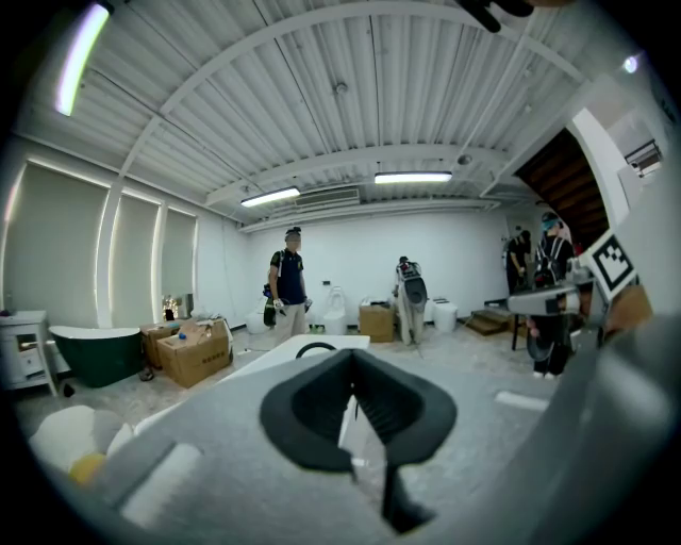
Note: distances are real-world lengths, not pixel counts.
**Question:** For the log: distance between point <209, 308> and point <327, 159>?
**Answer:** About 3.26m

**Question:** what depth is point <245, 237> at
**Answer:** About 3.45m

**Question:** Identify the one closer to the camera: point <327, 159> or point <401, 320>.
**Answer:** Point <327, 159>

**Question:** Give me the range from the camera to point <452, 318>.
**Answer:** About 2.36m

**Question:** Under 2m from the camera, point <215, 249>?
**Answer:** No

